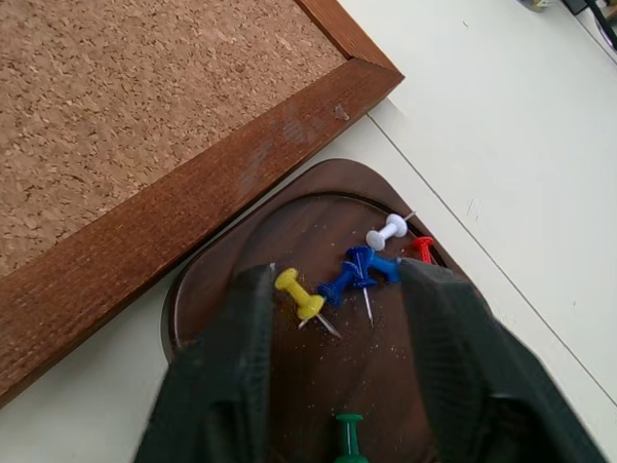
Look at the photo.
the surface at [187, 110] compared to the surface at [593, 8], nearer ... The surface at [187, 110]
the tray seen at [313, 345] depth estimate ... 11.4 cm
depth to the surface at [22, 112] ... 9.2 cm
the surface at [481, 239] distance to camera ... 17.8 cm
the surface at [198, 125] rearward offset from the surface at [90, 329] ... 3.1 cm
